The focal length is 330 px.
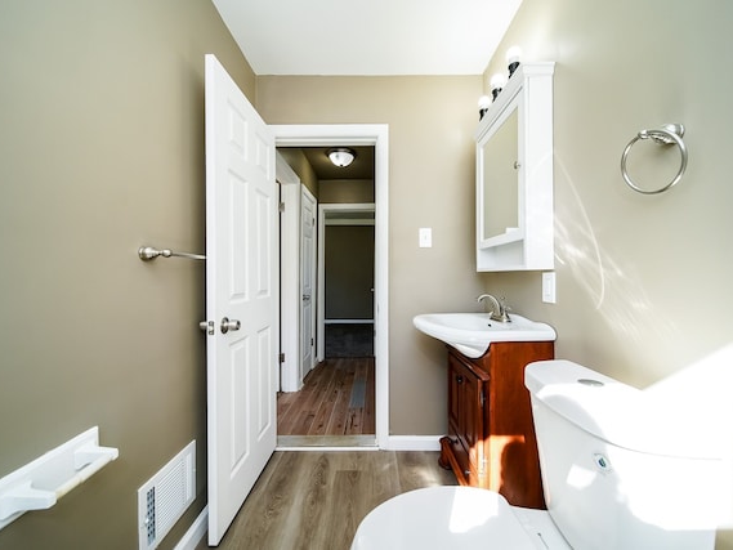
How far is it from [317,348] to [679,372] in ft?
11.8

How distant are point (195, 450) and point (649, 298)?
65.1 inches

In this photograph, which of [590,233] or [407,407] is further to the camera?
[407,407]

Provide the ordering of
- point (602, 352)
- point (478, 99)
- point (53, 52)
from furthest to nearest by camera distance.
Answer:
point (478, 99)
point (602, 352)
point (53, 52)

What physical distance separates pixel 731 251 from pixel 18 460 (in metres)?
1.46

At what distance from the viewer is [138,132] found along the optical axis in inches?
41.1

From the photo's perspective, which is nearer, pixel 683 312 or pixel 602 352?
pixel 683 312

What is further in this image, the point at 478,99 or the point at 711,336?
the point at 478,99

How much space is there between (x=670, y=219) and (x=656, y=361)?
1.10 feet

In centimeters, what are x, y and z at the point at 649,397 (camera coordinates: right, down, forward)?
(58, 25, 66)

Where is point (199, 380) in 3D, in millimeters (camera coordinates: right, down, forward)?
(-702, 445, 1409)

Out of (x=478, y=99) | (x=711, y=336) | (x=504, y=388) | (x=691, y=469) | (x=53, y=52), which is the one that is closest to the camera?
(x=691, y=469)

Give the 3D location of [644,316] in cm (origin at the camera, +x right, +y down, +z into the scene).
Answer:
(71, 10, 82)

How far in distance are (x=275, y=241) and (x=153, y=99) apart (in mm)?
1042

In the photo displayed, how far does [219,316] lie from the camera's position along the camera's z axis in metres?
1.31

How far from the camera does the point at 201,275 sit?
143 cm

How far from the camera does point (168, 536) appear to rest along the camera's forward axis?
1.19 meters

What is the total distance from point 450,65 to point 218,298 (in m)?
1.84

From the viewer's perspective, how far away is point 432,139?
2054 mm

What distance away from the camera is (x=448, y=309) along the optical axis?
2053 mm

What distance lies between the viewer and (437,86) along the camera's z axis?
6.73ft

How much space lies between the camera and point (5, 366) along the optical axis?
665 mm

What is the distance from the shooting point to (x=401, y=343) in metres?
2.06
